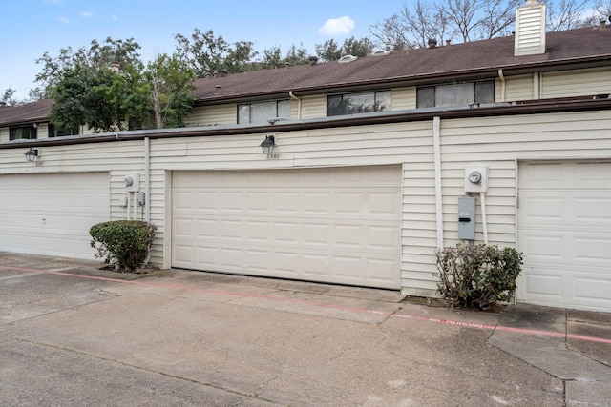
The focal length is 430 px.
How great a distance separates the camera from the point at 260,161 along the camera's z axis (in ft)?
27.4

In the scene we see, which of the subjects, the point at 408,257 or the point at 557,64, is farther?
the point at 557,64

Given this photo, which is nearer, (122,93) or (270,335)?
(270,335)

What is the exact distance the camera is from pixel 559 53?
11.0 m

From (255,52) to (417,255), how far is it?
97.9ft

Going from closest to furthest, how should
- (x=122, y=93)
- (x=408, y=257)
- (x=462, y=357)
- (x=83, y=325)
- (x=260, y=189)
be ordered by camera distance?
1. (x=462, y=357)
2. (x=83, y=325)
3. (x=408, y=257)
4. (x=260, y=189)
5. (x=122, y=93)

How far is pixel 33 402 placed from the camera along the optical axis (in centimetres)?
353

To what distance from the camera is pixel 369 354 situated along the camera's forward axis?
15.2 feet

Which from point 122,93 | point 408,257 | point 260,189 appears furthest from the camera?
point 122,93

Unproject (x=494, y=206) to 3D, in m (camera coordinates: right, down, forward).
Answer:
(2.83, 0.04, 6.52)

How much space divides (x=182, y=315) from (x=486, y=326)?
404 cm

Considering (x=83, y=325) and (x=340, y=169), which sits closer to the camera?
(x=83, y=325)

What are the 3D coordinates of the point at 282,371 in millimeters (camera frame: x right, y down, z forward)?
(-225, 1617, 4184)

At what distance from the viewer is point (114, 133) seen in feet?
32.2

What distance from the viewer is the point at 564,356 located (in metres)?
4.51

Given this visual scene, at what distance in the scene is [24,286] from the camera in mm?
7793

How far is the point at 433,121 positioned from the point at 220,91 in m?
10.1

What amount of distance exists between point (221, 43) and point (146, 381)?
3407 cm

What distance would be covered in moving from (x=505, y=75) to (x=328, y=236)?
6.84m

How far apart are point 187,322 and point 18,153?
8.73 meters

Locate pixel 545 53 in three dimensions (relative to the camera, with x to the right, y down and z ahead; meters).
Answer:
(6.24, -3.89, 11.29)

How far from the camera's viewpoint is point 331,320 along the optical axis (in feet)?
19.1

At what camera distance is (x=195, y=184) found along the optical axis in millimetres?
9188
